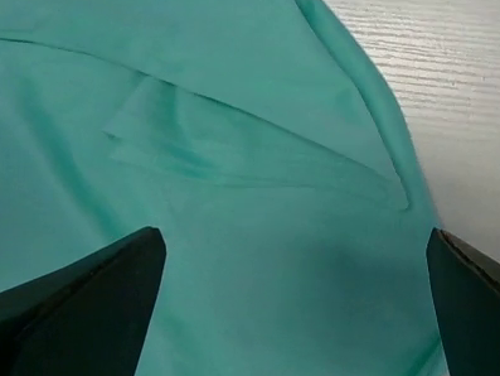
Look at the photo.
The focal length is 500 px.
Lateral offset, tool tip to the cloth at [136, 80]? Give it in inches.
4.0 in to the left
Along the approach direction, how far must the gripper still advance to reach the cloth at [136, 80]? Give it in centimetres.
15.5 cm
